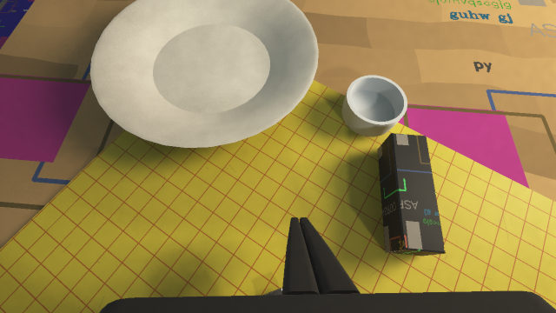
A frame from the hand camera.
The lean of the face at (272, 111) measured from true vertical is 63 deg.
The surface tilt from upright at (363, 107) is 90 deg.
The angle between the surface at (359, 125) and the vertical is 3 deg.
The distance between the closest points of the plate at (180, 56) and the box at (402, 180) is 6 centimetres.
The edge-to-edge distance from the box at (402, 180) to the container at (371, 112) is 1 centimetre.
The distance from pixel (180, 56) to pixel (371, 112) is 15 centimetres.
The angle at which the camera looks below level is 66 deg.
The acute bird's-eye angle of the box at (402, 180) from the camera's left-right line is 85 deg.
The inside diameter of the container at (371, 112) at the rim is 4 centimetres.
